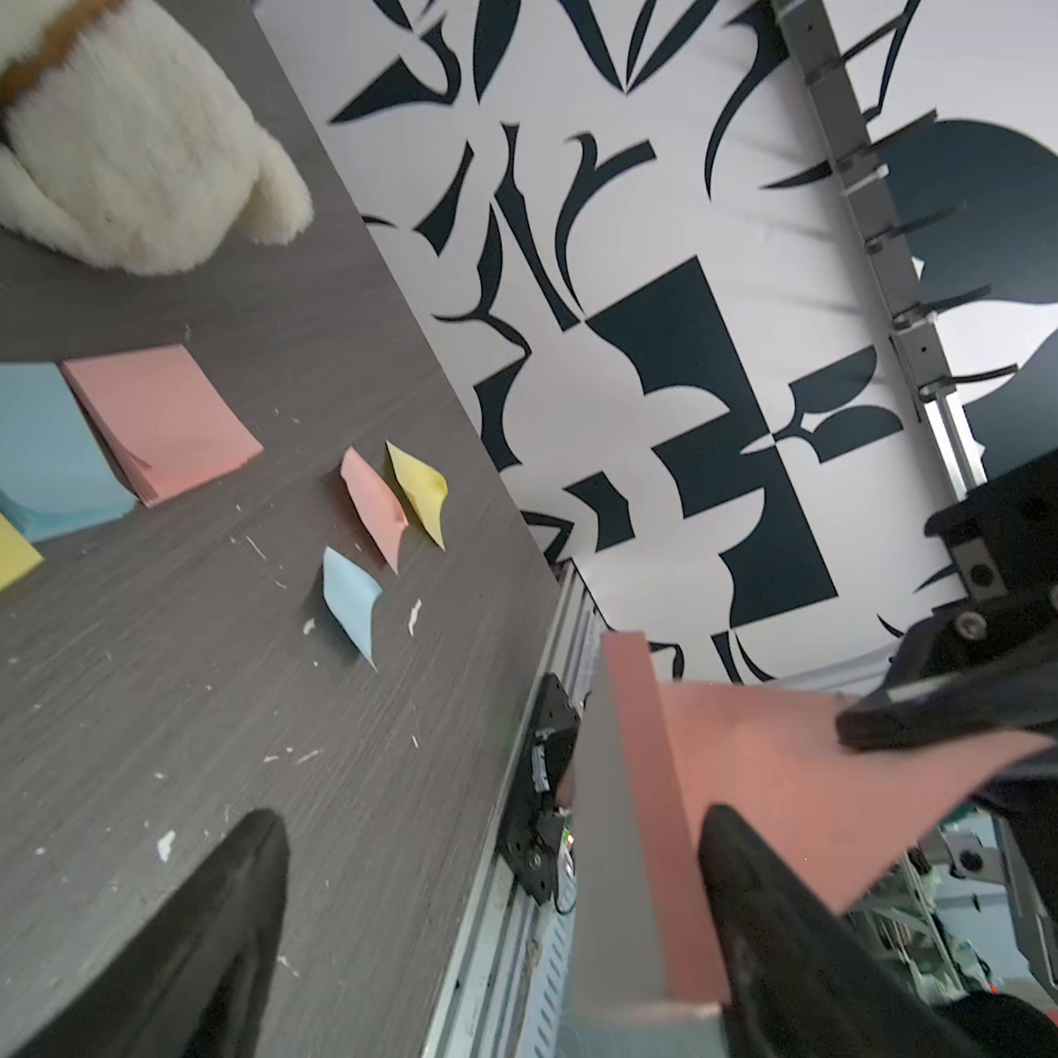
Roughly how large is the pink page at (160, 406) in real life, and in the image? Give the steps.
Physical size ≈ 7.8 cm
Opposite edges: (128, 353), (206, 482)
Apparent size = √((206 − 128)² + (482 − 353)²) = 151 px
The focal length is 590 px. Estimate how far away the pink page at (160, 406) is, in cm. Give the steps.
Distance from the camera = focal length × physical size / apparent size = 590 × 7.8 / 151 = 30.5 cm
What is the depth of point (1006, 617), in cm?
13.3
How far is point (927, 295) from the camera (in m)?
0.589
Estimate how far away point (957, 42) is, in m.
0.517
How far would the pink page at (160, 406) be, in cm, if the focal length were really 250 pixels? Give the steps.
Distance from the camera = focal length × physical size / apparent size = 250 × 7.8 / 151 = 12.9 cm
